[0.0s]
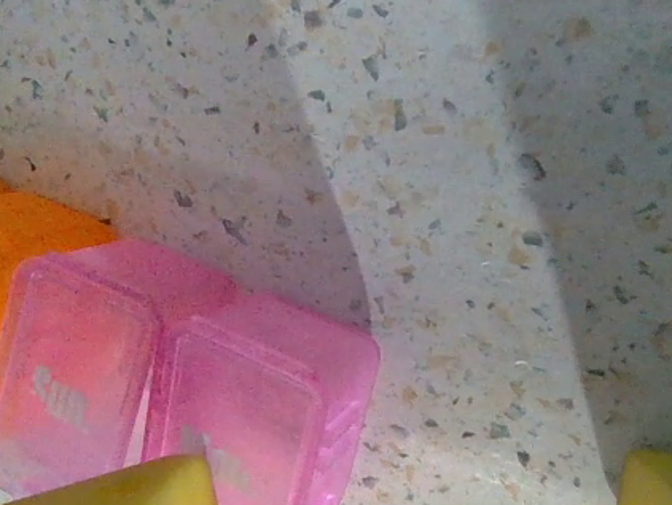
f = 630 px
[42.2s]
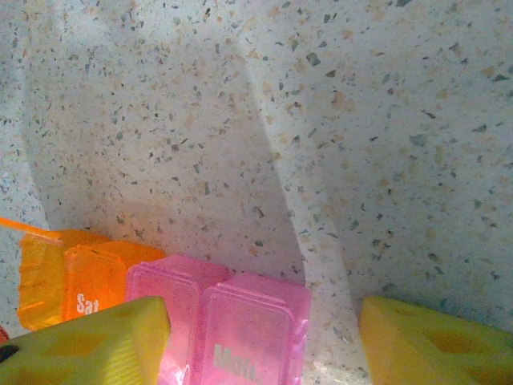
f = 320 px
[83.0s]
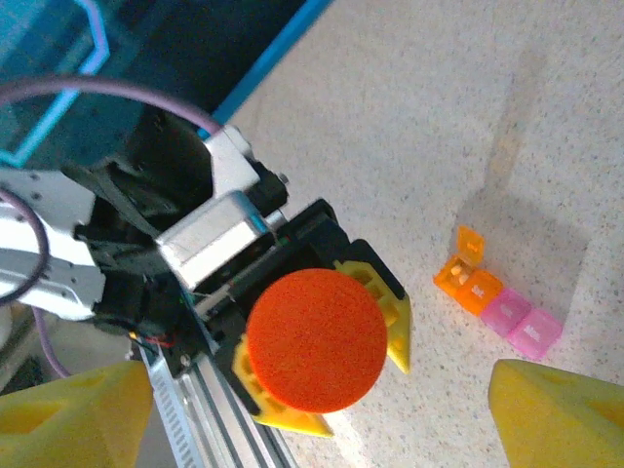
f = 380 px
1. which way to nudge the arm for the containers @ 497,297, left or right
right
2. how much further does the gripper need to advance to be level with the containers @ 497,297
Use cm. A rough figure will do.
roughly 22 centimeters
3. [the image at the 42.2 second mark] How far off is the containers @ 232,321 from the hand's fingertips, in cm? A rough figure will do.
roughly 1 centimeter
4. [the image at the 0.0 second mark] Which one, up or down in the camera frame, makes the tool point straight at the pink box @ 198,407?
up
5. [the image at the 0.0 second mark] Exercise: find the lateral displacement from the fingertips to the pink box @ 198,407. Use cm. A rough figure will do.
left: 3 centimeters
